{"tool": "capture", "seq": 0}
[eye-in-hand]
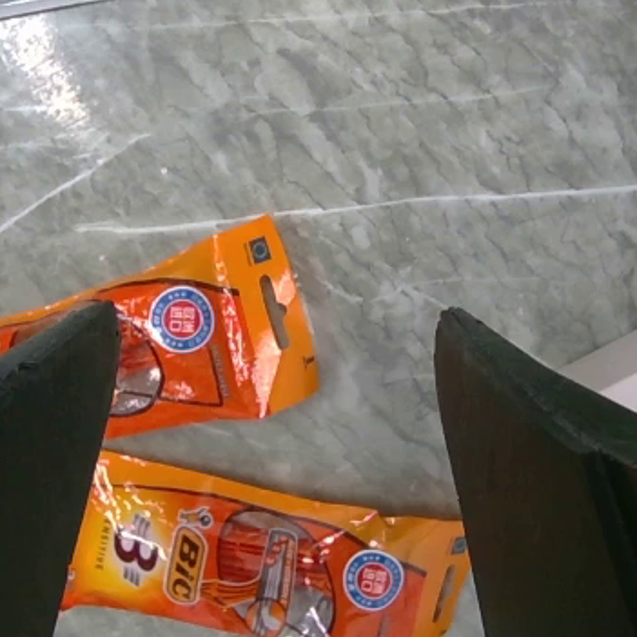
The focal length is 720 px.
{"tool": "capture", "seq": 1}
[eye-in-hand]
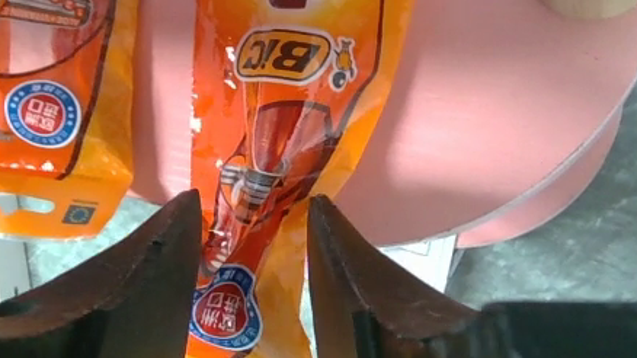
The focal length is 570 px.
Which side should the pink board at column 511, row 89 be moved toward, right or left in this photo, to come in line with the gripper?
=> left
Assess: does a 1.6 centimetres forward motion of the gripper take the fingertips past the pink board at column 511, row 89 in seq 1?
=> no
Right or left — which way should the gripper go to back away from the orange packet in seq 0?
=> left
